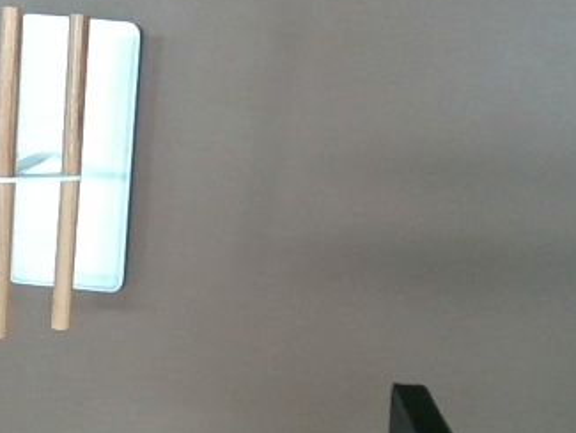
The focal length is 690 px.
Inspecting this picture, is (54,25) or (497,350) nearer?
(54,25)

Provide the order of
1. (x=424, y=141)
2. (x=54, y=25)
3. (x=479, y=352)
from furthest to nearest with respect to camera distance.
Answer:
(x=479, y=352)
(x=424, y=141)
(x=54, y=25)

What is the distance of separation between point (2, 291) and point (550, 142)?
1.580ft

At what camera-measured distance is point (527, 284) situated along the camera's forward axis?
656 millimetres

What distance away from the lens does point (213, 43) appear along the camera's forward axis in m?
0.593

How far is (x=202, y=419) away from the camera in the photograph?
661 mm

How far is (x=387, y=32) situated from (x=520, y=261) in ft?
0.794

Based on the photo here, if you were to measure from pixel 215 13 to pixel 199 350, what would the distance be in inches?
12.14

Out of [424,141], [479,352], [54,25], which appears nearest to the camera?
[54,25]

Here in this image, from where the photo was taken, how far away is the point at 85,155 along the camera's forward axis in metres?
0.593

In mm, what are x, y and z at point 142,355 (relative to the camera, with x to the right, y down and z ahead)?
(-136, 130, 645)

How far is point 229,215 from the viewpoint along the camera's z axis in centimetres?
62.4

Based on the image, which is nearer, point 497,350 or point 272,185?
point 272,185

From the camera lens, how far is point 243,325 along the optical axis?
0.646 m

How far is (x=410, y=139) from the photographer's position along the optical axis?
2.041 ft

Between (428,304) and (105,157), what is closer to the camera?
(105,157)

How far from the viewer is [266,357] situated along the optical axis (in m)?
0.653

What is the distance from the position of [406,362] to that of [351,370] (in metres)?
0.052

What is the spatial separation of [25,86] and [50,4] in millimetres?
75

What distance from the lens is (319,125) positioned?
61.4 cm

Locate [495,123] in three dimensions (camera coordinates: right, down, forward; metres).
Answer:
(0.184, -0.084, 0.625)

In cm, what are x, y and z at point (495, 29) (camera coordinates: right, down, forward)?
(18.2, -16.5, 60.8)

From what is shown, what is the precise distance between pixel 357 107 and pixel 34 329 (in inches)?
14.20
